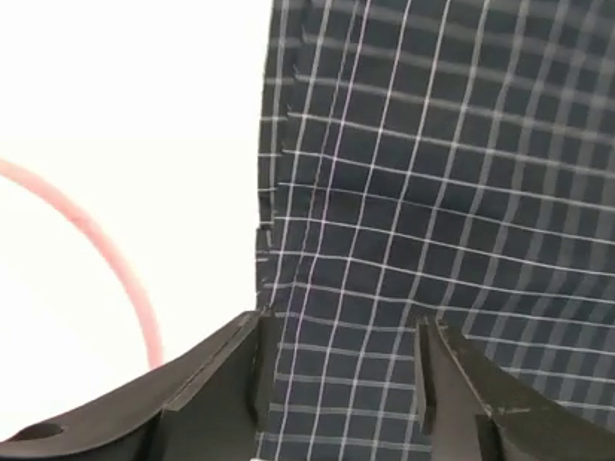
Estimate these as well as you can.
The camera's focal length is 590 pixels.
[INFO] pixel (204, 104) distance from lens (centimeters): 27
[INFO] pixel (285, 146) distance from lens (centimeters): 27
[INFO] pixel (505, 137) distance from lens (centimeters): 27
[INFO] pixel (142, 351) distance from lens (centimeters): 30
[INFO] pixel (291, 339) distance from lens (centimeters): 29
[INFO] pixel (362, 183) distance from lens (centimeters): 28
